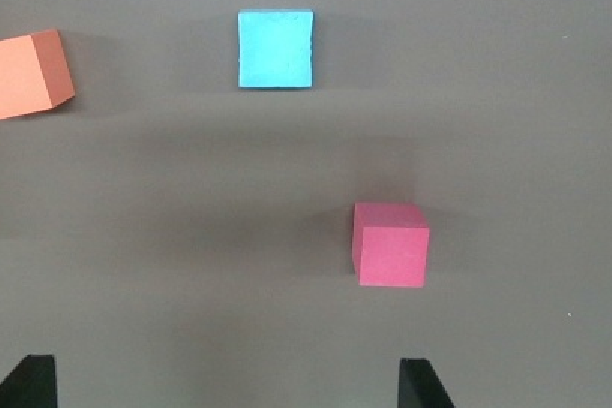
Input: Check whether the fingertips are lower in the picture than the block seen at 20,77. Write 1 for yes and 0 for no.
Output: 1
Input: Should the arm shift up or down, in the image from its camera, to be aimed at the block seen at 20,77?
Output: up
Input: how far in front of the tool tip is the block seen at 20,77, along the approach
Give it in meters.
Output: 0.316 meters
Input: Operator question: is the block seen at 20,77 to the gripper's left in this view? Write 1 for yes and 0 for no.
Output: 1
